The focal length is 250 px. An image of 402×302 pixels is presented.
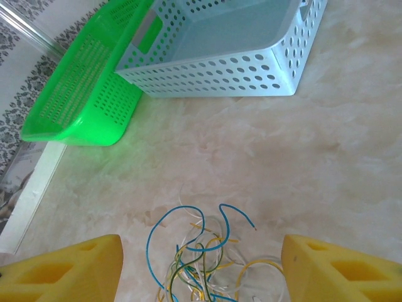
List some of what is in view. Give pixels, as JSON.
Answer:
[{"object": "cables", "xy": [201, 258]}]

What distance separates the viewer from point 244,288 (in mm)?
218

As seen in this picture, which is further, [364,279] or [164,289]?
[164,289]

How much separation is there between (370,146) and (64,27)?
800 mm

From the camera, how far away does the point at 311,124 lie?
0.26 m

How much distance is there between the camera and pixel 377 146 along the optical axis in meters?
0.21

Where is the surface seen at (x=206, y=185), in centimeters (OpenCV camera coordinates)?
(0.7, 3.8, 29.5)

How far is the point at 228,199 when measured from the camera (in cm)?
26.9

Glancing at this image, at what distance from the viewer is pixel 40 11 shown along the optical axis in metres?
0.66

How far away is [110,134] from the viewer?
430 millimetres

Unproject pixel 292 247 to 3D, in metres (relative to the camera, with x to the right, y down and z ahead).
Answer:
(0.031, 0.032, 0.084)

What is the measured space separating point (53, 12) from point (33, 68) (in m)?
0.18

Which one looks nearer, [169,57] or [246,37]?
[246,37]

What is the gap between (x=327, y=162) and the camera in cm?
22.8

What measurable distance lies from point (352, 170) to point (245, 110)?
5.70 inches

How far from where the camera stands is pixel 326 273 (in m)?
0.06

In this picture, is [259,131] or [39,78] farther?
[39,78]

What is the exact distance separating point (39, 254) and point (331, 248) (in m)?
0.51
